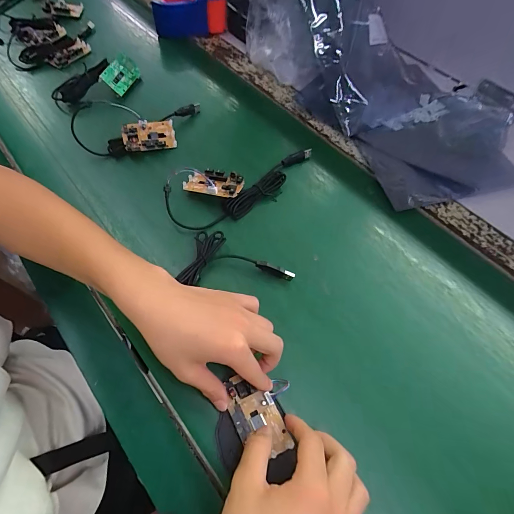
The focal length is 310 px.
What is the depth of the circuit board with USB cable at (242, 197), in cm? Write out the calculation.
Endpoints: (165, 183), (308, 159)
Physical size ≈ 19.9 cm
Size in pixels = √((308 − 165)² + (183 − 159)²) = 145 px
Depth = focal length × physical size ÷ size in pixels = 310 × 19.9 ÷ 145 = 42.5 cm
